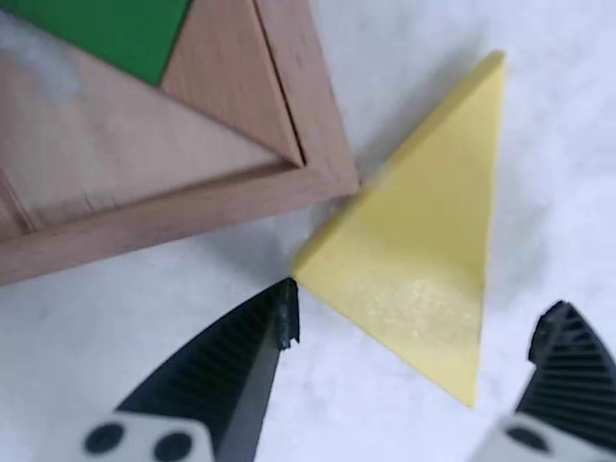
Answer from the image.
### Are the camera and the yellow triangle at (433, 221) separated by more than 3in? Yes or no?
yes

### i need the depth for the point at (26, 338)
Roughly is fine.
6in

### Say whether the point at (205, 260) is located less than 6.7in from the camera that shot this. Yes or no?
yes

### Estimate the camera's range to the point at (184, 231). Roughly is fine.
5in

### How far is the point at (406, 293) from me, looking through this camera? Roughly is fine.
5in

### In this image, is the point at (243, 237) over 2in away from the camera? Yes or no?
yes

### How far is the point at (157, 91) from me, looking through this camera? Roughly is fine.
4in

